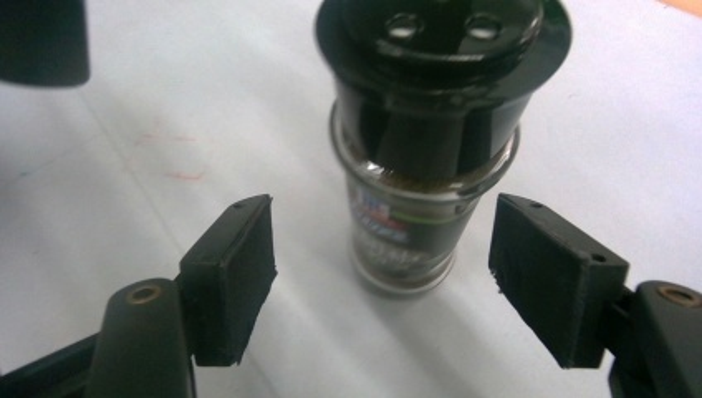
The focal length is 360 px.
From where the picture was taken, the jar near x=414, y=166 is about 0.068 m away.
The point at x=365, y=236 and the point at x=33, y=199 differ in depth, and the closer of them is the point at x=365, y=236.
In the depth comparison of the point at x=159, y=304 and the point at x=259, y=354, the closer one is the point at x=159, y=304.
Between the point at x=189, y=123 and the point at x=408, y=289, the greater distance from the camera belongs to the point at x=189, y=123.
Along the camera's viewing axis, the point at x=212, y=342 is 0.067 m out.
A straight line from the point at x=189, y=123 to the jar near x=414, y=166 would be 0.160 m long.
